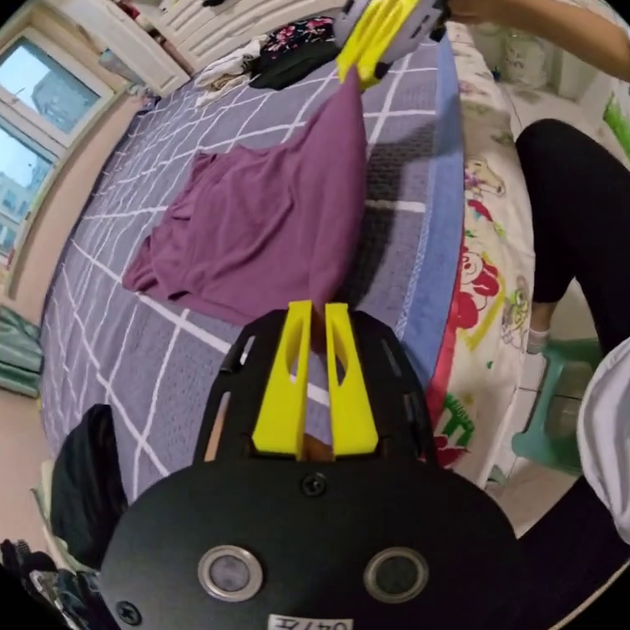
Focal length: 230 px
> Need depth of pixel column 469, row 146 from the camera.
19.7 cm
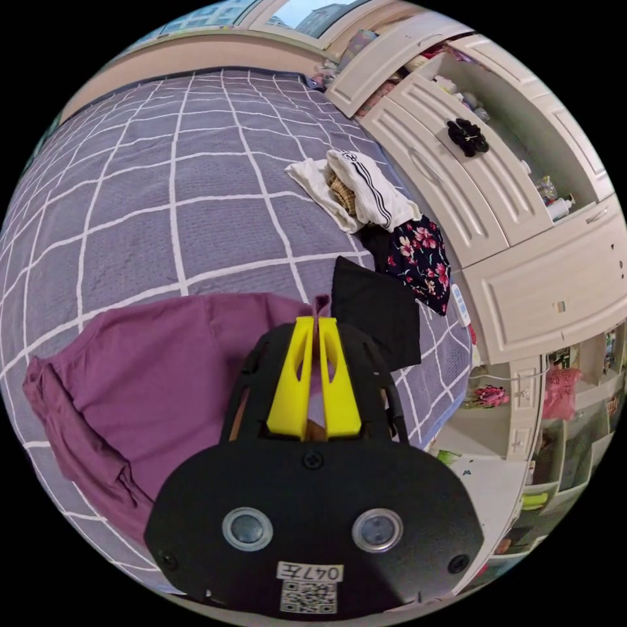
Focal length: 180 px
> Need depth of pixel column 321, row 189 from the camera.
38.4 cm
